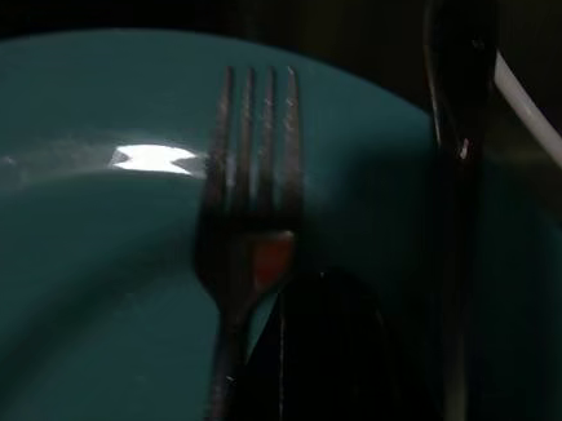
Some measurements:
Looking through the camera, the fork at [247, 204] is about 12 centimeters away.
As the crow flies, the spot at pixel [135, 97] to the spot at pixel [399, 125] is 6 centimeters.
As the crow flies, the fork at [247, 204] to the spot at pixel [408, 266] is 4 centimeters.
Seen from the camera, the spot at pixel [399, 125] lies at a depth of 12 centimeters.
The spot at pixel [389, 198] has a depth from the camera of 11 centimeters.
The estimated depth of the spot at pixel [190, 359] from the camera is 11 centimeters.
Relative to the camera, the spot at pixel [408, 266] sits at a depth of 11 centimeters.
